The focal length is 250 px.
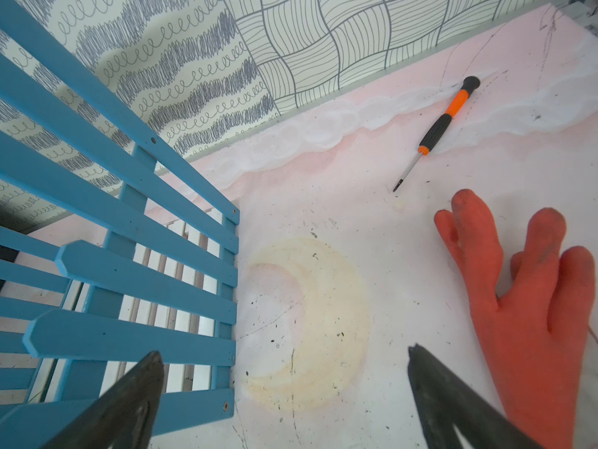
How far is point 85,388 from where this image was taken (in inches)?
5.11

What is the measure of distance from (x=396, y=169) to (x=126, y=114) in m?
0.26

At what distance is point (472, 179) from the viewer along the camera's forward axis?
245 mm

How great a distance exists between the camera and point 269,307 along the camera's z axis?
260mm

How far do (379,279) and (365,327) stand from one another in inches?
1.62

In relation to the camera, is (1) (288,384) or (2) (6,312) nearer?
(1) (288,384)

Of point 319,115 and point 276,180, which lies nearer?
point 276,180

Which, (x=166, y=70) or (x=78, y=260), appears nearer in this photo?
(x=78, y=260)

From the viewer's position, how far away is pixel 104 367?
0.459 feet

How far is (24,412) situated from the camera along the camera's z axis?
0.10 metres

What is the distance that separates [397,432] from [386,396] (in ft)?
0.07

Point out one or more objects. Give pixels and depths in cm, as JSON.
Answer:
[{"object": "rack", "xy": [144, 276], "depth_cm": 17.4}]

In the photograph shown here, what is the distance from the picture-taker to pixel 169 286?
193mm

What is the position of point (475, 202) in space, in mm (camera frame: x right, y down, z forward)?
(120, -14, 182)

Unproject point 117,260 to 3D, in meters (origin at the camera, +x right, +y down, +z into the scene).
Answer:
(-0.119, 0.022, 0.157)

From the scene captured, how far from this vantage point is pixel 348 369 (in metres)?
0.21

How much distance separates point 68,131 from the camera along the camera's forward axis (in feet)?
0.48

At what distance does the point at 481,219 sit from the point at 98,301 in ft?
0.83
